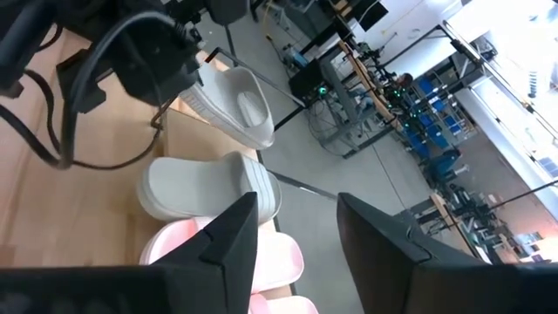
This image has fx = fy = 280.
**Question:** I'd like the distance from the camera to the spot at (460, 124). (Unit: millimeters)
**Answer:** 4848 millimeters.

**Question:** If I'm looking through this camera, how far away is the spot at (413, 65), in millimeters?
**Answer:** 4097 millimeters.

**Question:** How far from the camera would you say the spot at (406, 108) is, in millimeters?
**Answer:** 3338 millimeters.

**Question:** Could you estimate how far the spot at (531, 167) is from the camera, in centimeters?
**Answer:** 416.7 centimeters.

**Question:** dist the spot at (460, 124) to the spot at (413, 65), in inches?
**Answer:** 62.6 inches.

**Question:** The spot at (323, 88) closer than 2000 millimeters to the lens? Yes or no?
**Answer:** No.

